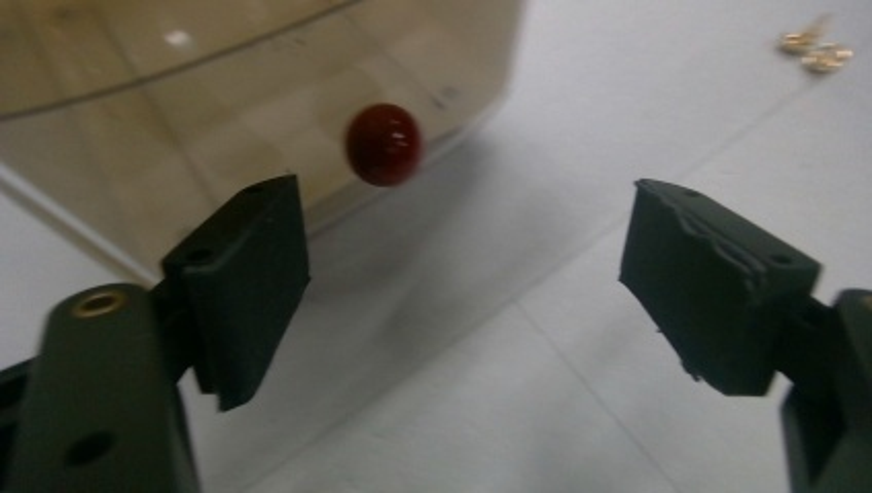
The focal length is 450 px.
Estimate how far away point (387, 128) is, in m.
0.092
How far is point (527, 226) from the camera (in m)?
0.150
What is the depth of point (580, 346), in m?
0.131
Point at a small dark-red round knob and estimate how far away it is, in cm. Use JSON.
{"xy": [383, 136], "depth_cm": 9.2}
